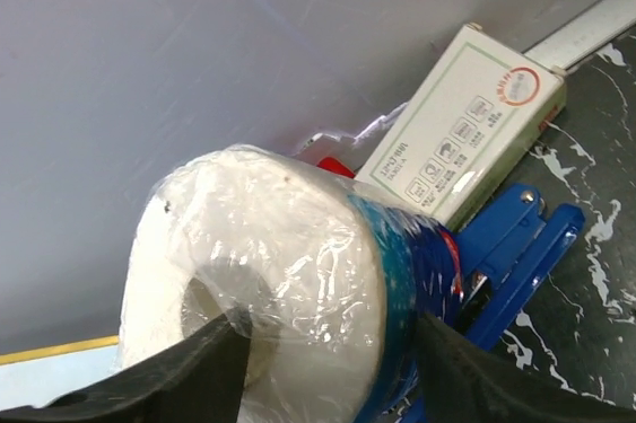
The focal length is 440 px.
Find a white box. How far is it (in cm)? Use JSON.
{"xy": [486, 100], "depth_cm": 20.5}
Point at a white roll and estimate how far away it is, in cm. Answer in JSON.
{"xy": [252, 230], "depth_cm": 12.9}
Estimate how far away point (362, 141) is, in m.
0.264
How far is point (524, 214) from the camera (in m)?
0.202
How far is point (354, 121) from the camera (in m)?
0.250
